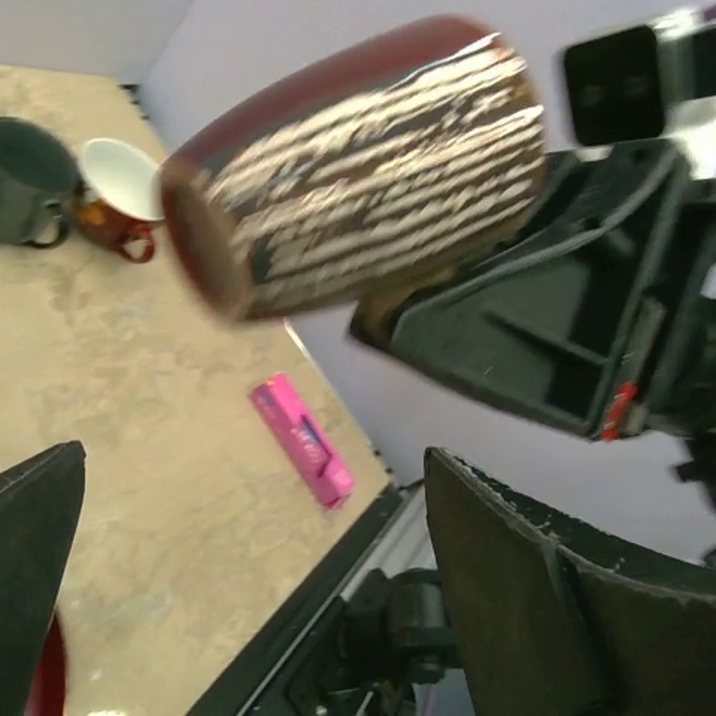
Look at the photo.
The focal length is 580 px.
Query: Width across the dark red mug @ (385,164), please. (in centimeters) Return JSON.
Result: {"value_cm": 6}
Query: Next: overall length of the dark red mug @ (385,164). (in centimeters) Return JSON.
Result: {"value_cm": 9}
